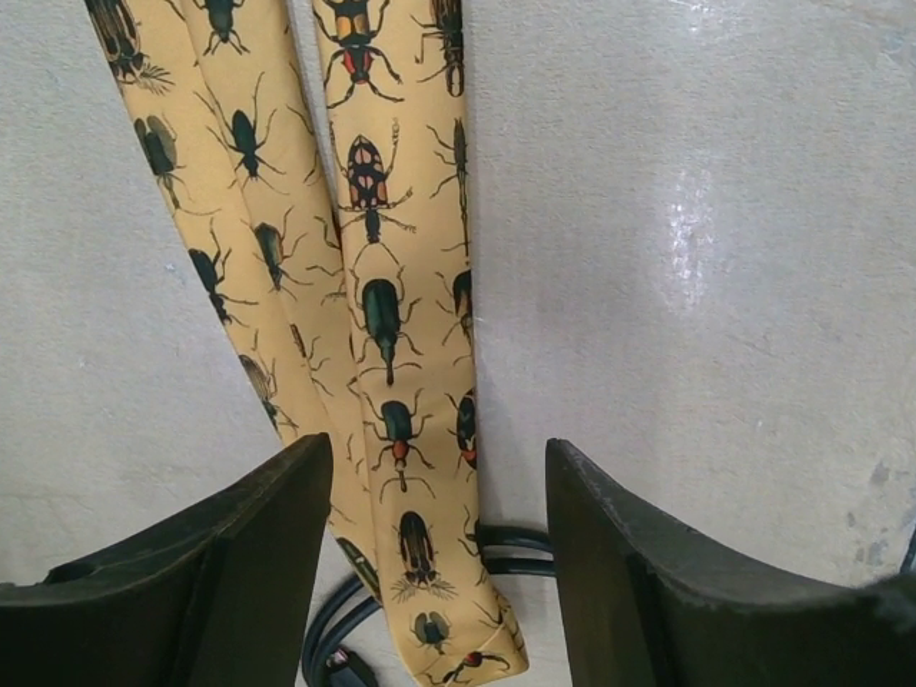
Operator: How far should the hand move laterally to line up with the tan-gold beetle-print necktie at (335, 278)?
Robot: Left by 1.2in
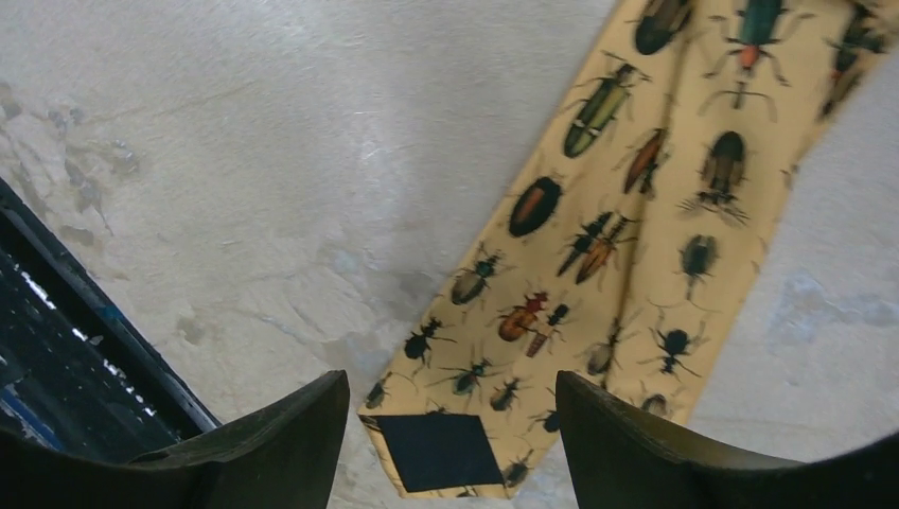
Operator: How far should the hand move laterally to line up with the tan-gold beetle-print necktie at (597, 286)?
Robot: Right by 2.1in
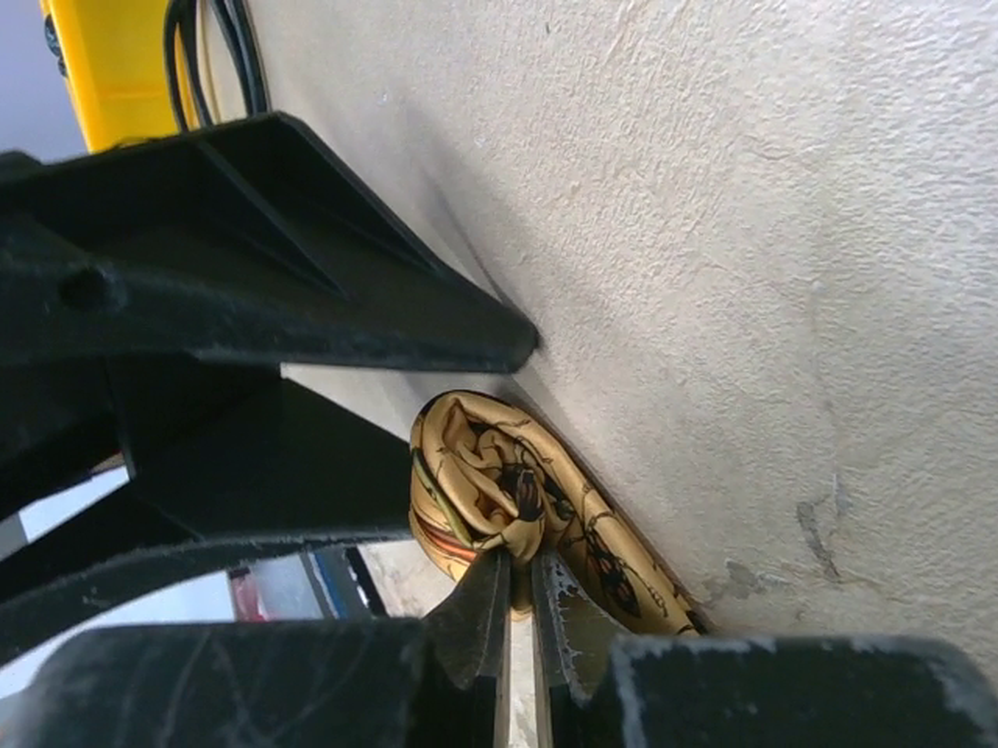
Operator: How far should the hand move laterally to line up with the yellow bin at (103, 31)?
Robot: Left by 9.6in
